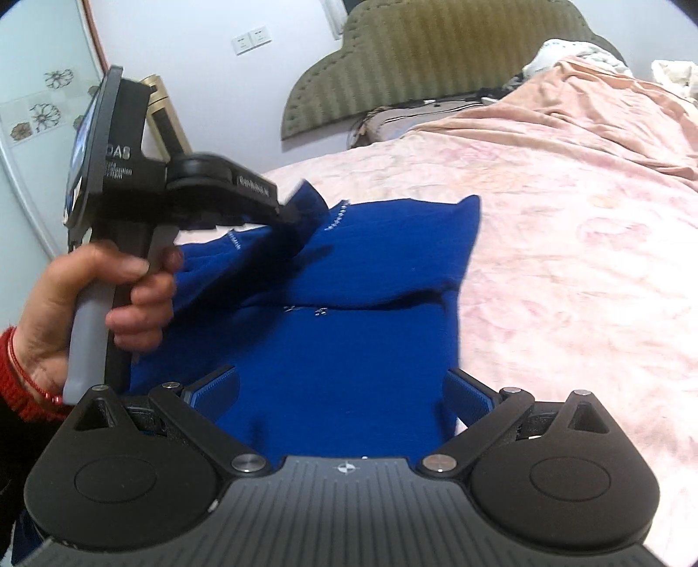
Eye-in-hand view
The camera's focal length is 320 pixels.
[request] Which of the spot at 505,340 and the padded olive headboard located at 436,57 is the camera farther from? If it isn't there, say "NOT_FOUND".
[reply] padded olive headboard located at 436,57
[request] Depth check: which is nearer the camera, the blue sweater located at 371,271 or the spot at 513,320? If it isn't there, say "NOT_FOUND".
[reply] spot at 513,320
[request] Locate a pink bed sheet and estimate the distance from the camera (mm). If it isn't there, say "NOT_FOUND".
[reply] 567,262, 229 millimeters
